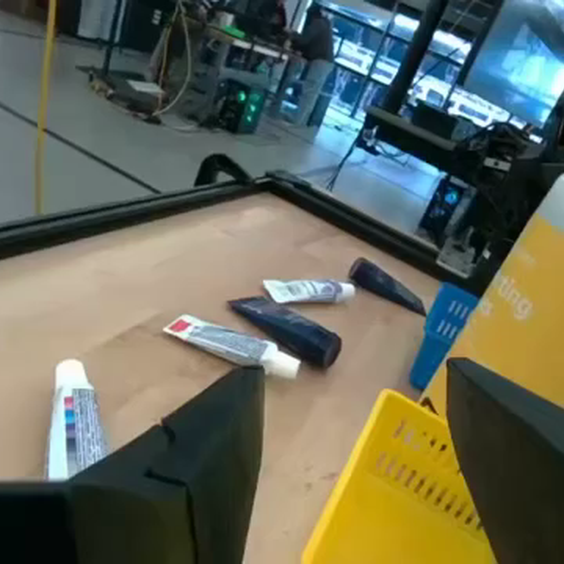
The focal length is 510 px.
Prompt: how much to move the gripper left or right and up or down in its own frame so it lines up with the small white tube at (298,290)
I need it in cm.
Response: Left by 1.8 cm, down by 11.8 cm.

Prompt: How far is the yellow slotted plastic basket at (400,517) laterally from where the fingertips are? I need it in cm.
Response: Right by 4.7 cm.

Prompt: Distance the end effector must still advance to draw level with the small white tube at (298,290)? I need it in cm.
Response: Approximately 37.3 cm.

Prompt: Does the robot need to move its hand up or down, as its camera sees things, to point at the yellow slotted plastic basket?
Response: Down.

